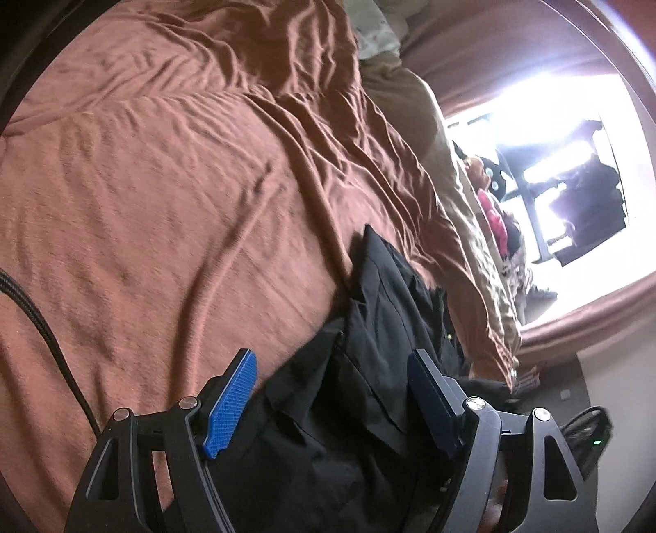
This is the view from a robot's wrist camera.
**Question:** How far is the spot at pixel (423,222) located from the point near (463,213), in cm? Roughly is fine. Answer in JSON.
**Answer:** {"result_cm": 37}

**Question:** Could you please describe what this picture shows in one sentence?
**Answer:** A gripper with two dark jaws is positioned over a bed with rust-brown bedding and a black garment on it, with a bright window in the background.

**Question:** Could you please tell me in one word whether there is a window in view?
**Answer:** Yes

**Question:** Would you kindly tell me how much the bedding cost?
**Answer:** I'm afraid the photo can't tell me what the bedding cost.

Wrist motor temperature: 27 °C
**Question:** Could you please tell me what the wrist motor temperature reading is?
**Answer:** It is 27 °C.

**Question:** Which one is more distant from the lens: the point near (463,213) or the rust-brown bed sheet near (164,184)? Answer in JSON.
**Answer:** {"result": "point near (463,213)"}

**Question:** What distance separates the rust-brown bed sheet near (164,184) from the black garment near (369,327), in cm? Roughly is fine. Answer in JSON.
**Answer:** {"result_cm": 23}

